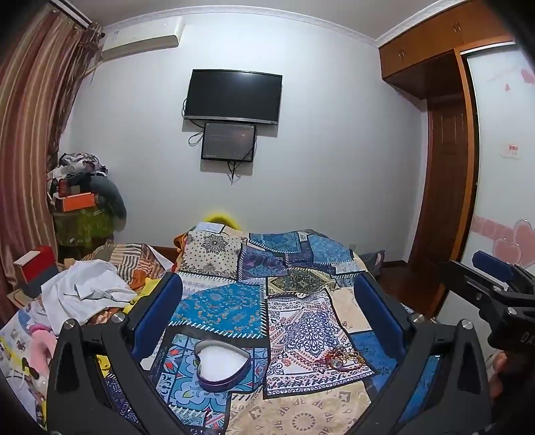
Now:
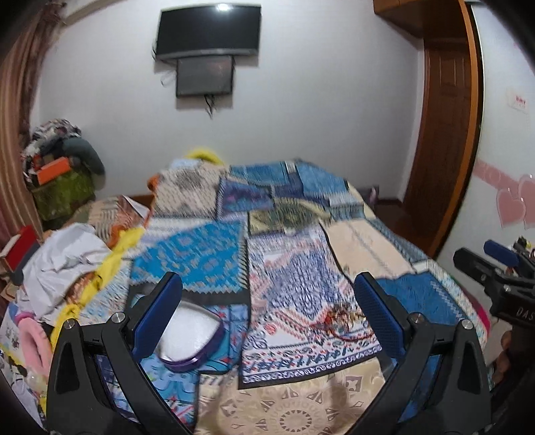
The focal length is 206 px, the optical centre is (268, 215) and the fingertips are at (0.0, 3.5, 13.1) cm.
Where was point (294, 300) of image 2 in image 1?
[304, 344]
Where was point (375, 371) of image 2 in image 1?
[361, 389]
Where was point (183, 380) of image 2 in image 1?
[216, 397]
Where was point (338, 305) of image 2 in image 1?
[336, 348]
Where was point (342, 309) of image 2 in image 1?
[339, 350]
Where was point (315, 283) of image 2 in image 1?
[320, 334]
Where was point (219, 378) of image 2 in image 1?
[246, 396]
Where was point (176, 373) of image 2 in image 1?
[210, 392]
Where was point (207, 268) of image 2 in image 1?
[235, 320]
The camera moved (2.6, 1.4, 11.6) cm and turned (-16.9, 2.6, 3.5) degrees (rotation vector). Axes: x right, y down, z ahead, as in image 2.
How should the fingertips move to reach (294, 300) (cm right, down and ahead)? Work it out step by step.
Match in image 1: (304, 344)
Lens distortion: too large to triangulate
Estimated depth ≈ 25.9 cm
Right of the camera ≈ 3.5 cm
Down from the camera ≈ 11.4 cm
Offset = (right, down, depth) - fingertips = (3.5, 11.4, 25.9) - (0.0, 3.5, 13.1) = (3.5, 7.9, 12.8) cm
Would closing now pinch that exact spot? no
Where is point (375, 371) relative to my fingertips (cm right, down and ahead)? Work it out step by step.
Match in image 1: (361, 389)
Lens distortion: too large to triangulate
Estimated depth ≈ 14.1 cm
Right of the camera ≈ 10.8 cm
Down from the camera ≈ 15.6 cm
Offset = (right, down, depth) - fingertips = (10.8, 15.6, 14.1) - (0.0, 3.5, 13.1) = (10.8, 12.1, 1.0) cm
Would closing now pinch that exact spot? no
